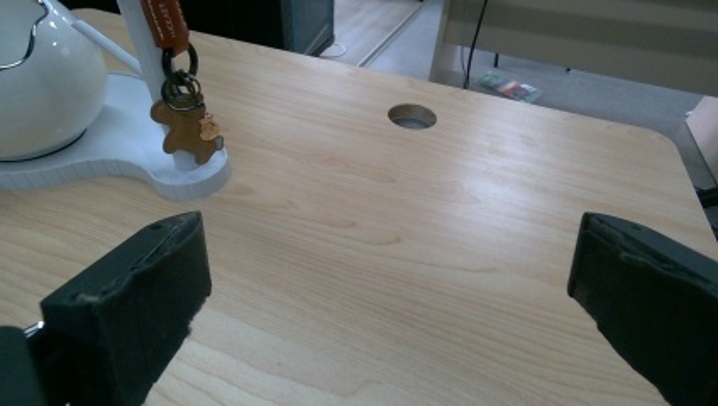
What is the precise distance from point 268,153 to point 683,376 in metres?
0.297

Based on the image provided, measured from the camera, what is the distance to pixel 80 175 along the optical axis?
0.280 meters

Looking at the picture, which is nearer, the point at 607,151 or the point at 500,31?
the point at 607,151

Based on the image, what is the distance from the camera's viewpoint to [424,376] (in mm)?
189

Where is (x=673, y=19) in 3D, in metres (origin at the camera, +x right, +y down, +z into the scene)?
(0.972, -0.567, 1.132)

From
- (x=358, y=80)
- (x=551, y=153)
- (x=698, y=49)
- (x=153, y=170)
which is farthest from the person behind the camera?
(x=698, y=49)

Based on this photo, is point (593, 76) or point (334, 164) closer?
point (334, 164)

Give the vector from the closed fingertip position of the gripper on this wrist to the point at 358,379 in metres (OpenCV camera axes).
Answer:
(-0.009, 0.083, 0.073)

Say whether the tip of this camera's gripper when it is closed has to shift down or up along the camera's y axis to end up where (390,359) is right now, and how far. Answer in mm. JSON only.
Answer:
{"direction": "down", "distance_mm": 77}

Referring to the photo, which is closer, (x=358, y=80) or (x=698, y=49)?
(x=358, y=80)

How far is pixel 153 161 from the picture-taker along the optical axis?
0.924 ft

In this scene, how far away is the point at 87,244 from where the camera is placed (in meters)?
0.238

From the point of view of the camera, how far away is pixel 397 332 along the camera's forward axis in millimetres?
205

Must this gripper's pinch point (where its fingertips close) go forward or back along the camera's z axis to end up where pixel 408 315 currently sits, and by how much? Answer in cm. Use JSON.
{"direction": "forward", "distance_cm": 10.1}

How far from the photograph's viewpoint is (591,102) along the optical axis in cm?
179.0

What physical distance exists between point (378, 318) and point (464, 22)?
1.349m

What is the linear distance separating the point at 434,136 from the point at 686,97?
7.466ft

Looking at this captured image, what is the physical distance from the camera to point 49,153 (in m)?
0.281

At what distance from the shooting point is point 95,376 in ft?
0.179

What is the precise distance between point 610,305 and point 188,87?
0.798ft

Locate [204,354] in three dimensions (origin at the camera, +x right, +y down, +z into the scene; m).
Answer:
(-0.080, 0.079, 0.191)

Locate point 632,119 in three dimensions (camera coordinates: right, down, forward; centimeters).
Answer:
(127.4, -38.8, 169.7)

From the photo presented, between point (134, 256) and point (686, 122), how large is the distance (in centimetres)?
229.6

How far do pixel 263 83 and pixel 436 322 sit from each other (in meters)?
0.319

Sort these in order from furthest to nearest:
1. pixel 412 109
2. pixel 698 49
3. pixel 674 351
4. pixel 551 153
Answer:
1. pixel 698 49
2. pixel 412 109
3. pixel 551 153
4. pixel 674 351

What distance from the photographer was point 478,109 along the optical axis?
391 millimetres

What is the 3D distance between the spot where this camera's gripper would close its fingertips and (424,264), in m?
0.137
